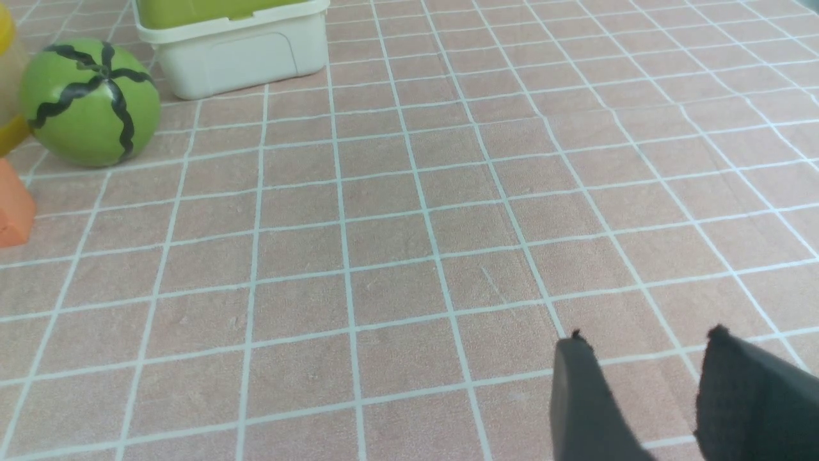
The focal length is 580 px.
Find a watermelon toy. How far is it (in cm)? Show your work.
Position in the image: (89, 95)
Endpoints: (32, 131), (147, 73)
Size in pixels = √((147 - 32)² + (131 - 73)²) = 129 px
Actual size ≈ 7.5 cm
Distance from the camera = focal length × actual size / size in pixels = 580 × 7.5 / 129 = 33.7 cm
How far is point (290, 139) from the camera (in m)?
0.41
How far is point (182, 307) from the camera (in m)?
0.30
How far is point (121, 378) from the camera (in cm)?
26.8
